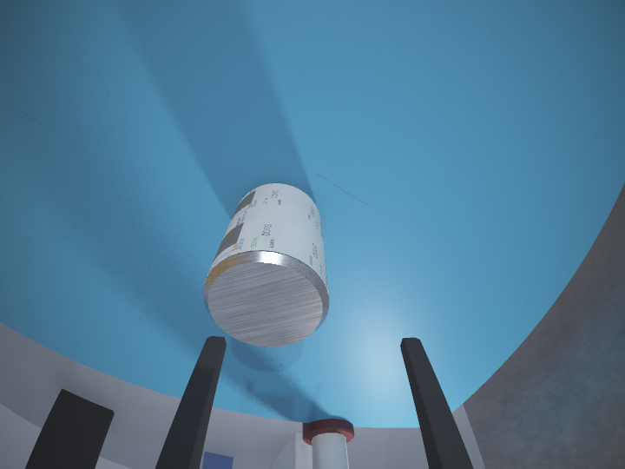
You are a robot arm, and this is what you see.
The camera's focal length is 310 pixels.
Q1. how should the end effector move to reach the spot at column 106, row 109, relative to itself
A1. left 0.176 meters; up 0.085 meters; forward 0.156 meters

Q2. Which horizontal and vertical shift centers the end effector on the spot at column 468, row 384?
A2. right 0.256 meters; down 0.325 meters

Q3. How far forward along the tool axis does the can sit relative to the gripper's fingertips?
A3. approximately 0.051 meters

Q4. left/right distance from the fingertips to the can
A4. left 0.022 meters

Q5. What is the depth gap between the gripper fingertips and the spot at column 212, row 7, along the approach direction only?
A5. approximately 0.156 meters

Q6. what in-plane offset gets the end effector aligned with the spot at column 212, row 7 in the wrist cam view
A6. left 0.074 meters; up 0.154 meters

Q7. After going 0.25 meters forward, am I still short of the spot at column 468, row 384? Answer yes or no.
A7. no

